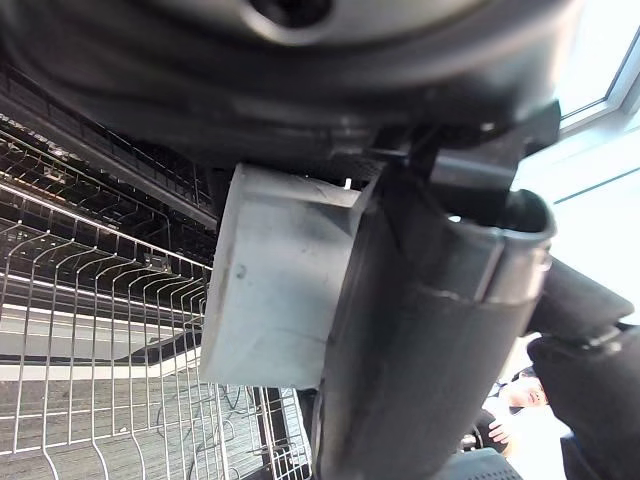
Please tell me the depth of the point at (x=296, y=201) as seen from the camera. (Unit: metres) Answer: 0.075
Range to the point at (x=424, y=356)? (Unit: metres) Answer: 0.054
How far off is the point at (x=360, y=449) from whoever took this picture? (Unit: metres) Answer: 0.063
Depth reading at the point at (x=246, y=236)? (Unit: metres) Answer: 0.073
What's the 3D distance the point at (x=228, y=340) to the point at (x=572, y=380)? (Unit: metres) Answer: 0.104
